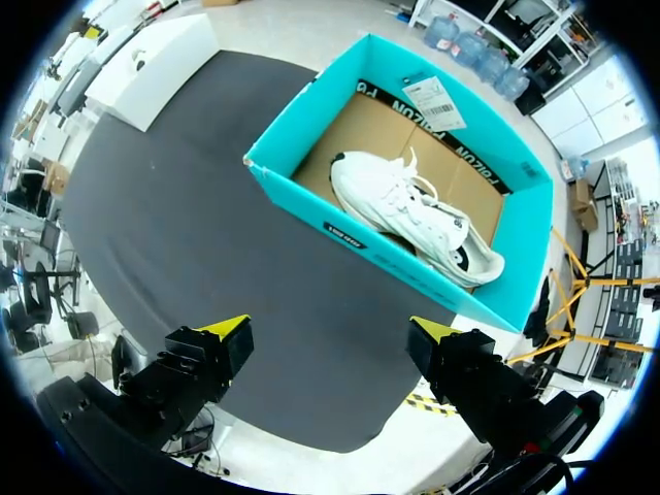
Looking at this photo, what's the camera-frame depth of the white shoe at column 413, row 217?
approx. 25 cm
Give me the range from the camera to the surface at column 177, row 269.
approx. 32 cm
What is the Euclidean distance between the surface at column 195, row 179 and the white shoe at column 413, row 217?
approx. 37 cm
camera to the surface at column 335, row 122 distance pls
approx. 35 cm
